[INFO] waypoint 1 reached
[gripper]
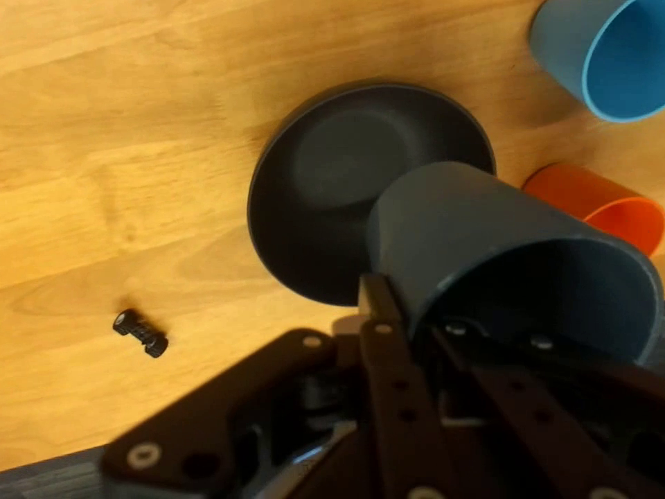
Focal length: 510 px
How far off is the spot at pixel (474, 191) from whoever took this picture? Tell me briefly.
Roughly 16.6 centimetres from the viewpoint.

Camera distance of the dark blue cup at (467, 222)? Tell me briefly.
Roughly 14.8 centimetres from the viewpoint.

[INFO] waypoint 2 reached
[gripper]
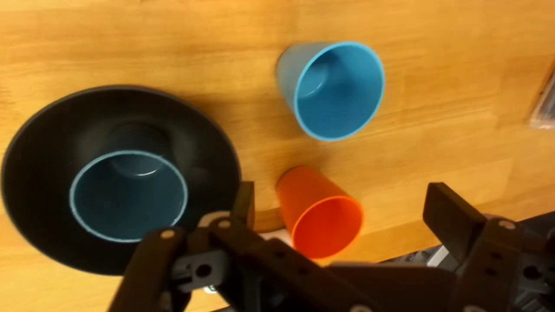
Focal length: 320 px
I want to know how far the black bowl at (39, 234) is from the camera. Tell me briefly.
Somewhere near 24.8 centimetres.

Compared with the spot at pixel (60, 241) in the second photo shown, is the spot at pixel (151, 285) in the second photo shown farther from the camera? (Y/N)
N

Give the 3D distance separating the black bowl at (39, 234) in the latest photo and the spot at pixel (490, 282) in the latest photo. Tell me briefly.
The distance is about 29.4 centimetres.

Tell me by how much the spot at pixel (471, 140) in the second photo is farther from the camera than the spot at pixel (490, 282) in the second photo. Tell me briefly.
Roughly 35.9 centimetres farther from the camera.

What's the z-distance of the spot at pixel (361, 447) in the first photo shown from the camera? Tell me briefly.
Looks like 9.0 centimetres.

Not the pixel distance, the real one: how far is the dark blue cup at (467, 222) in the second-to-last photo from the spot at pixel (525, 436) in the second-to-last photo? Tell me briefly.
I'd say 7.3 centimetres.

